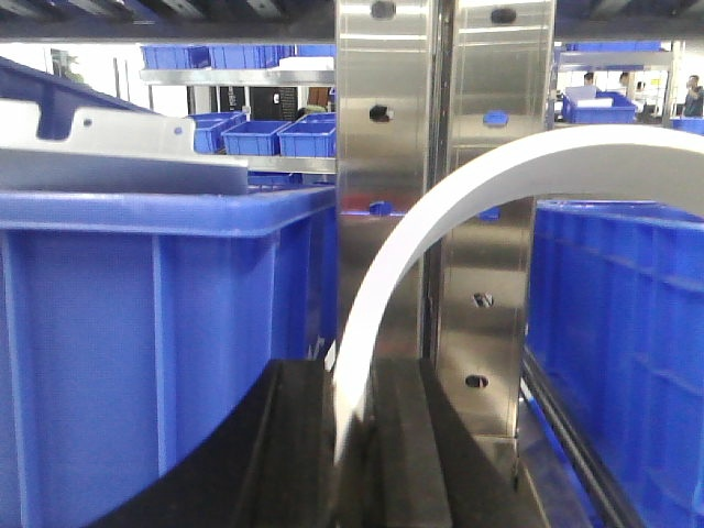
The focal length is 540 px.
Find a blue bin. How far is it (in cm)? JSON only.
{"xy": [253, 138], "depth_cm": 184.5}
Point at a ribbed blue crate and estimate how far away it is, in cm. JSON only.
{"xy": [617, 332], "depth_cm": 34.8}
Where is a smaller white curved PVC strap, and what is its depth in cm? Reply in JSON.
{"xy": [627, 160], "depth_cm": 13.1}
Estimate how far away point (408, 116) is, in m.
0.28
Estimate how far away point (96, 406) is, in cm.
24.6
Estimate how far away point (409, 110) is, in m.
0.28
